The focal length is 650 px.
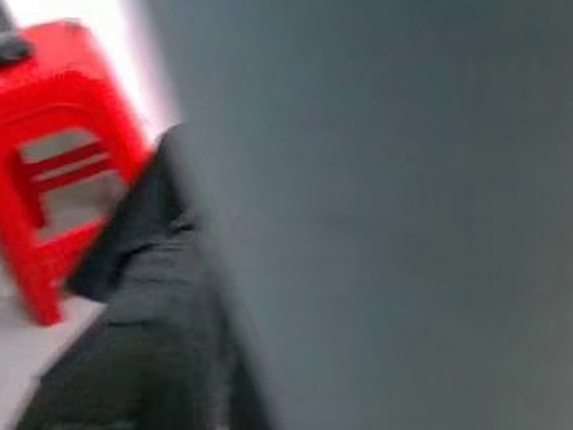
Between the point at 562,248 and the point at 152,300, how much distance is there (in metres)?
0.047

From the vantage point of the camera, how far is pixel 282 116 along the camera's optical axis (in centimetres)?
5.0

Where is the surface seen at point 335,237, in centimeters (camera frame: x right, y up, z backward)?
(0.4, -0.2, -5.4)

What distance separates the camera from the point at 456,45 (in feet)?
0.134

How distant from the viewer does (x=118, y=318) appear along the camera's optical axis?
7.6cm

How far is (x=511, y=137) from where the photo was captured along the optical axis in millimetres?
44

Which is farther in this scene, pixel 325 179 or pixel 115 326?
pixel 115 326

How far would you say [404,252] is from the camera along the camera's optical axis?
0.175 ft

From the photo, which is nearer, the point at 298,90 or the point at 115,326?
the point at 298,90

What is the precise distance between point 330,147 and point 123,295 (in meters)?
0.041

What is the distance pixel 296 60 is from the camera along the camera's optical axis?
45 mm

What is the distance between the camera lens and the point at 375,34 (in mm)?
41

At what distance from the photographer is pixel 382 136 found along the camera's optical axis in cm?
4.6

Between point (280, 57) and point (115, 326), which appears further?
point (115, 326)

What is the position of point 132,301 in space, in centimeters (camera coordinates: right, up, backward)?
(-1.7, -1.0, -7.8)

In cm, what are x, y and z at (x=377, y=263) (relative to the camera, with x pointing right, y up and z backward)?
(0.8, -0.4, -5.5)

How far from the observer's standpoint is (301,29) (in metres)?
0.043

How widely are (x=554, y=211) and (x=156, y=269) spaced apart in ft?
0.169

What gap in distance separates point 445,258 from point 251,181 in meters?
0.017
